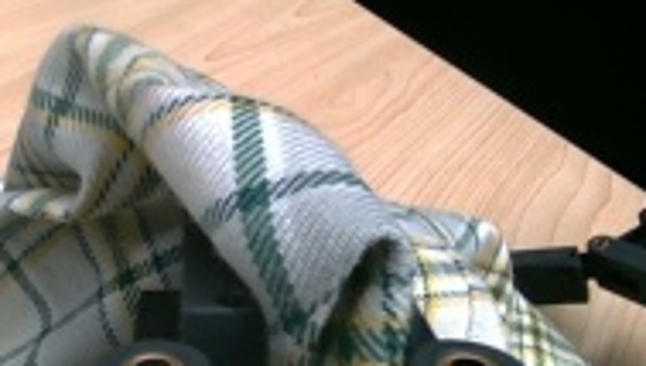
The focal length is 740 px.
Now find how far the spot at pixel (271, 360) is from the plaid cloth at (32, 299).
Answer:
0.074 m
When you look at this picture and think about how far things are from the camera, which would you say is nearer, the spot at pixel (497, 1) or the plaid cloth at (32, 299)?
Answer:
the plaid cloth at (32, 299)
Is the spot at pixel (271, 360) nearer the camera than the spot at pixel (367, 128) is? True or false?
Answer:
true
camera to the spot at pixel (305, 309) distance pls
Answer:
0.082 m
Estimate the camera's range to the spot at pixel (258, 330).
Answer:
0.085 m
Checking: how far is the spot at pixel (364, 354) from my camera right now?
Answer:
0.080 m
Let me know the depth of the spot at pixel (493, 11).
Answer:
1.131 m
